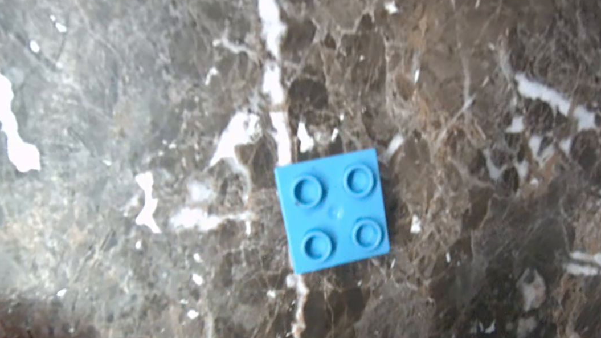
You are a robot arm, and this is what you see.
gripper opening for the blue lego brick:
3 centimetres
